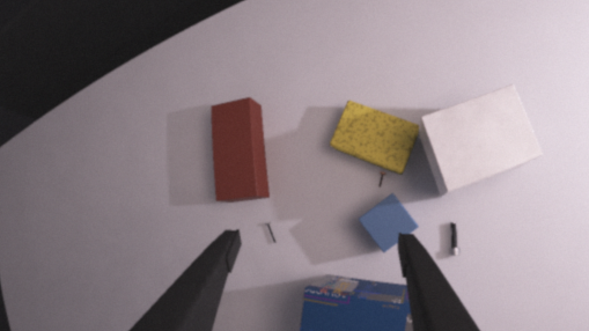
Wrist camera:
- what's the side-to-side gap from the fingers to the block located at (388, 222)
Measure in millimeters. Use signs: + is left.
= -53
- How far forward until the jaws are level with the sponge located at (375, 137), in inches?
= 10.1
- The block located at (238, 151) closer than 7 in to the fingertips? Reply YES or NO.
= NO
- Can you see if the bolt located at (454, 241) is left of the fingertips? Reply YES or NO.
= NO
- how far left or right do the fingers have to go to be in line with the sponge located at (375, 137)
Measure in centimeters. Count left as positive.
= -4.3
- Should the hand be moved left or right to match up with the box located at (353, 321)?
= right
